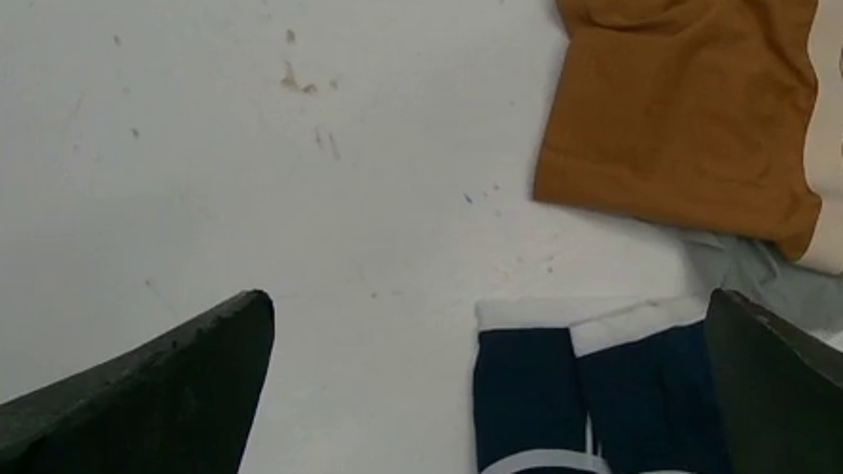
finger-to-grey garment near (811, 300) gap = 348 mm
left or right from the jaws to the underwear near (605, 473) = right
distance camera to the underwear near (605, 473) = 401 mm
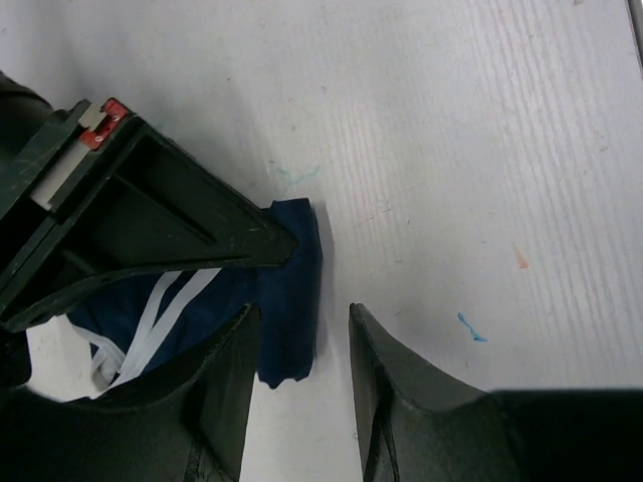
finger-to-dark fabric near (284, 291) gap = 34 mm
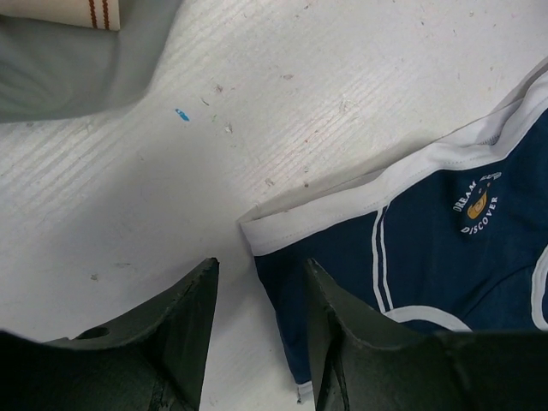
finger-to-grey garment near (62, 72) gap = 103 mm
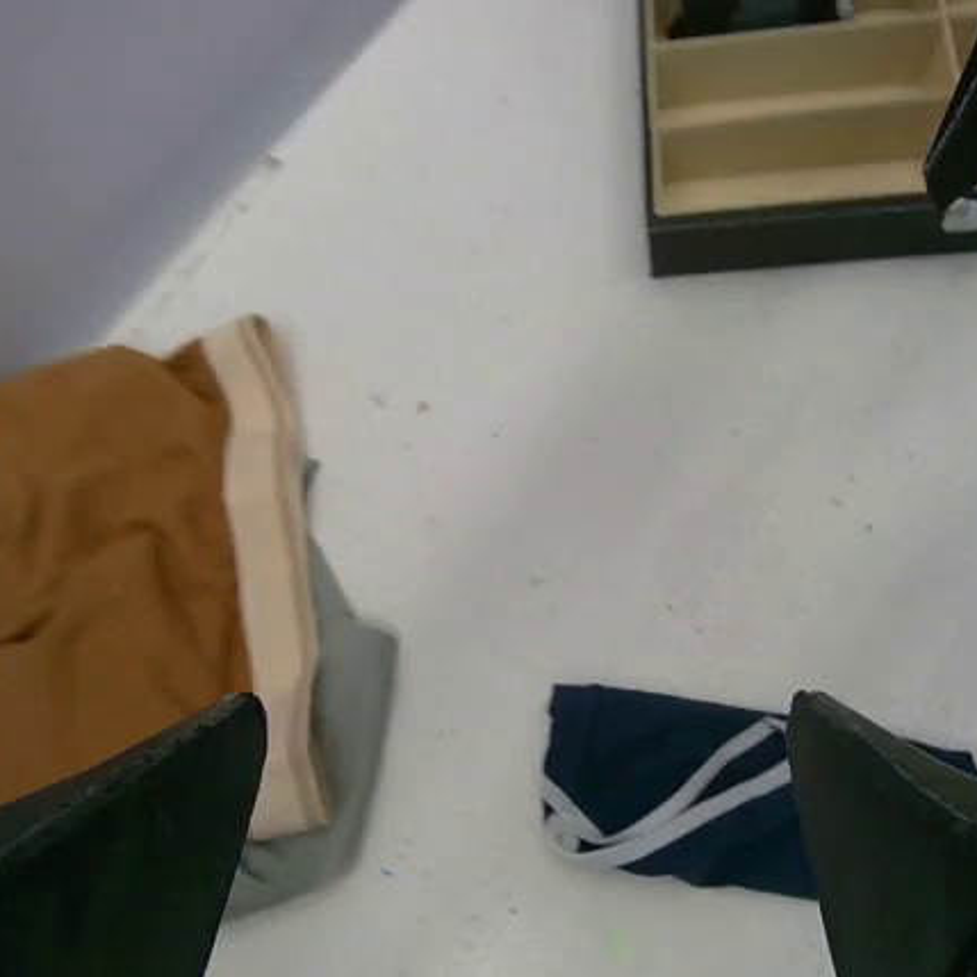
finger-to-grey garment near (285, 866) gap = 329 mm
